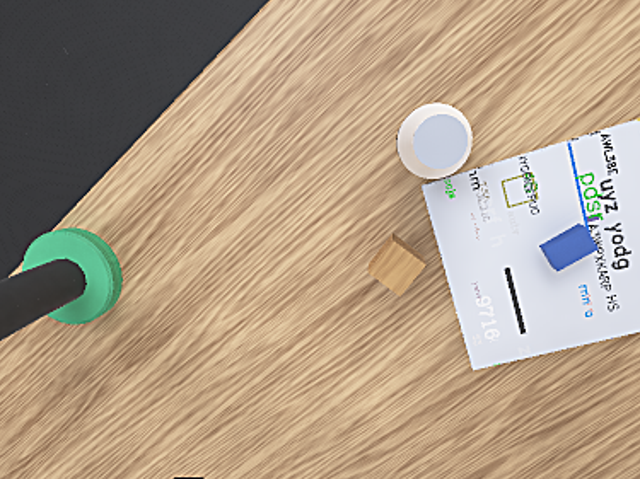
The bottle at (434,140) is at a depth of 30 centimetres.
Seen from the camera, point (401,430) lies at a depth of 48 centimetres.
The picture puts point (487,319) at a depth of 44 centimetres.
Of point (45,304) and point (212,0), the camera is farther from point (212,0).
Between the book at (639,217) and the bottle at (434,140), the distance is 22 centimetres.
Between the book at (639,217) and point (86,392), the one more in the foreground is the book at (639,217).
